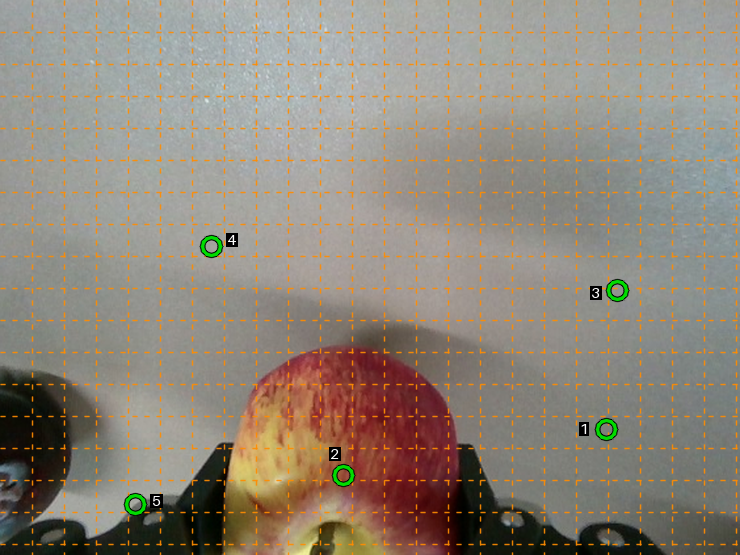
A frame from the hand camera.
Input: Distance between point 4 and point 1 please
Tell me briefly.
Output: About 165 millimetres apart.
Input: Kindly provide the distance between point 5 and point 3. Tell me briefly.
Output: They're about 229 millimetres apart.
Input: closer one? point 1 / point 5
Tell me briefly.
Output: Point 1 is nearer.
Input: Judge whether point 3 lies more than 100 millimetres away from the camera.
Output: Yes.
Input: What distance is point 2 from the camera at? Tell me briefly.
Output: It's roughly 115 millimetres from the lens.
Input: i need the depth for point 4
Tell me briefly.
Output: 192 millimetres or so.
